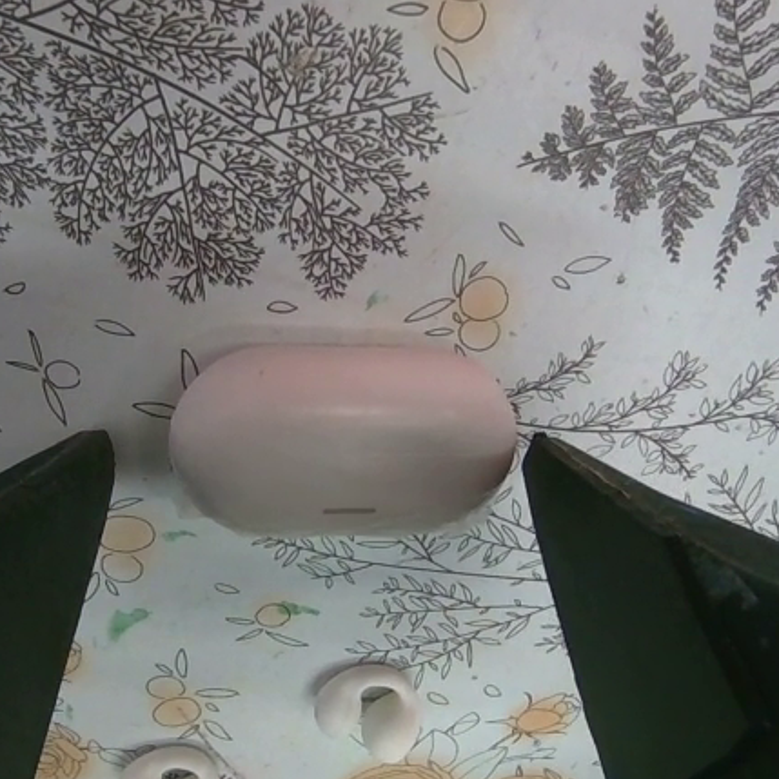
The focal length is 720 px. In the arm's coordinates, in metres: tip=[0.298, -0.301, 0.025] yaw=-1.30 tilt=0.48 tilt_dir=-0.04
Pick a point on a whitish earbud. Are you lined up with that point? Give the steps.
Whitish earbud: pixel (389, 730)
Where the gripper would land: (318, 452)
Offset right in the image ≈ 0.017 m
Offset up in the image ≈ -0.084 m
Image right, in the arm's axes = (cos(yaw), sin(yaw)) = (cos(-1.30), sin(-1.30)) = (0.267, -0.964)
Image up, in the arm's axes = (-sin(yaw), cos(yaw)) = (0.964, 0.267)
Move = offset right × image right + offset up × image up = 0.017 × (0.267, -0.964) + (-0.084) × (0.964, 0.267) = (-0.076, -0.039) m
Target = tip + move = (0.298, -0.301) + (-0.076, -0.039) = (0.222, -0.340) m
Length of the move = √((-0.076)² + (-0.039)²) = 0.085 m
Lined up (within 0.02 m)? 0.085 ≥ 0.02, so no
